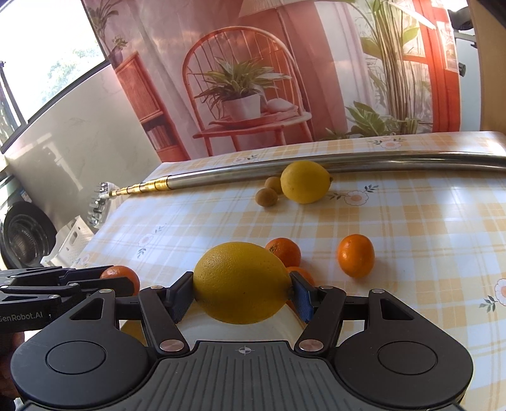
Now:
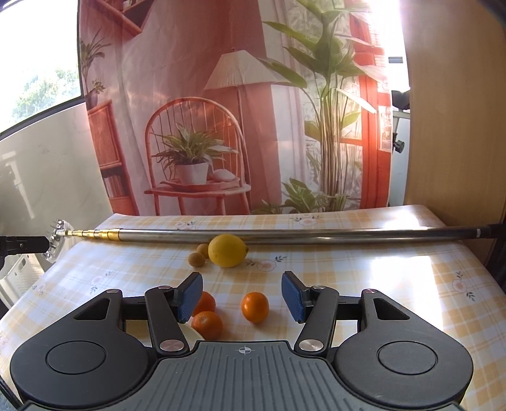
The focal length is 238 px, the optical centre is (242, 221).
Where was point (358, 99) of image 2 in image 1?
[414, 14]
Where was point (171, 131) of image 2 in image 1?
[212, 67]
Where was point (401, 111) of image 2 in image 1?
[456, 31]
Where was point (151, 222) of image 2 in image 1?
[204, 163]
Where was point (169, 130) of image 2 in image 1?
[208, 66]
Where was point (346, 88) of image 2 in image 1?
[399, 2]
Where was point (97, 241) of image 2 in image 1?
[144, 195]
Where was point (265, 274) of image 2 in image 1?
[357, 210]
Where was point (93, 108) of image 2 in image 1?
[120, 65]
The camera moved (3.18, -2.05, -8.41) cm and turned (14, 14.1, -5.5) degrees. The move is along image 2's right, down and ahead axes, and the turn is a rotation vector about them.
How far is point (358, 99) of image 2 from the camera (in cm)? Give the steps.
Same point in image 1: (414, 14)
Lens distortion: too large to triangulate
Depth ≈ 59.6 cm
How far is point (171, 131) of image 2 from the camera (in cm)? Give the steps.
Same point in image 1: (212, 67)
Lens distortion: too large to triangulate
Depth ≈ 81.3 cm
